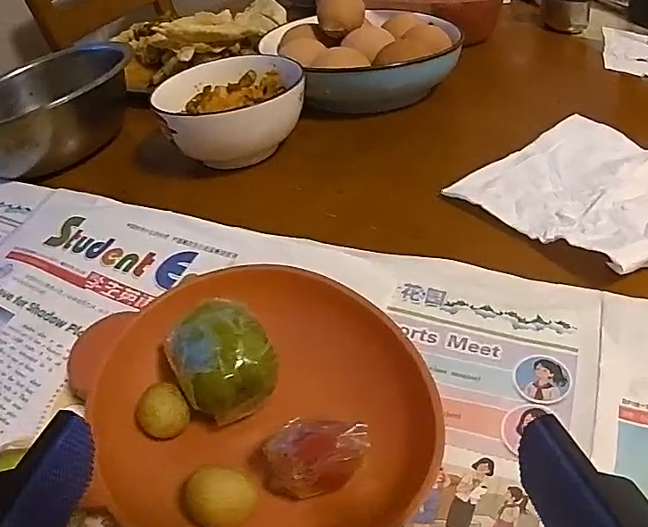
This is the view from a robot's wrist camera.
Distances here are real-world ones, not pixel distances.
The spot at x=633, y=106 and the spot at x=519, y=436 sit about 0.374 m from each other.
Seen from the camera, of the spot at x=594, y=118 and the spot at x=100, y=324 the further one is the spot at x=594, y=118.
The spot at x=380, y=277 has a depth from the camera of 0.285 m.
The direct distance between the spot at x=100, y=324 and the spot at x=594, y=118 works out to 0.411 m.
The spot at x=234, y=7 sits 0.799 m from the camera.
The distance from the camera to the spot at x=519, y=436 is 0.209 m.
